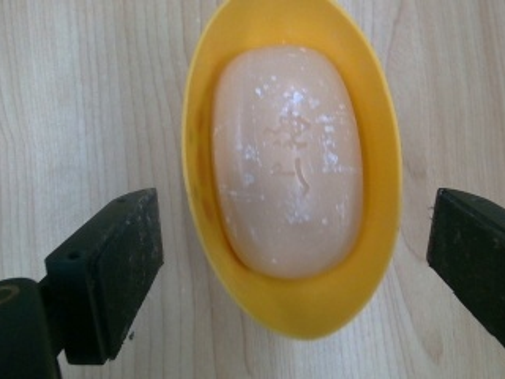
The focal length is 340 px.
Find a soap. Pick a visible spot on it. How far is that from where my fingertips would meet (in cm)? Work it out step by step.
Where the fingertips would meet: at (294, 209), depth ≈ 11.2 cm
Soap: at (288, 168), depth ≈ 12.4 cm
Forward = object depth - fingertip depth = 12.4 - 11.2 = 1.2 cm
Right of the fingertips ≈ -0.2 cm
Down from the fingertips ≈ -1.4 cm
Straight-line distance = √(forward² + right² + down²) = √(1.2² + (-0.2)² + (-1.4)²) = 1.9 cm
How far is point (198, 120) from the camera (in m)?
0.126
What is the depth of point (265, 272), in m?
0.130
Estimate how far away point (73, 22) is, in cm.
17.8
